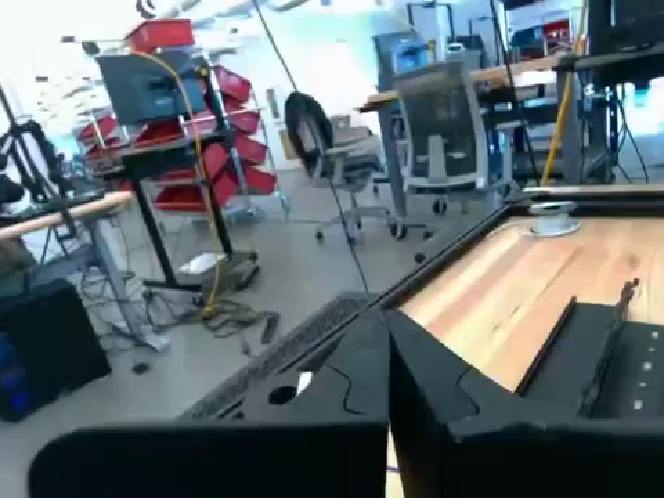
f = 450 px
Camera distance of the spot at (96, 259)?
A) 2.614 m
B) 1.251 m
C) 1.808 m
A) 2.614 m
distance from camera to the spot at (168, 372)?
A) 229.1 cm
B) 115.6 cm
A) 229.1 cm
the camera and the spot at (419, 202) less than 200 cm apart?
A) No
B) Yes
A) No
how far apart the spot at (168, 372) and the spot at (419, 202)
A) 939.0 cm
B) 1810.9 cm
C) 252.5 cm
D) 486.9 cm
C) 252.5 cm
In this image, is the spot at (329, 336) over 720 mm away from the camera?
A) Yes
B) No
B) No
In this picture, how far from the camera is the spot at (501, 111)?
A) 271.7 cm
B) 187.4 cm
A) 271.7 cm
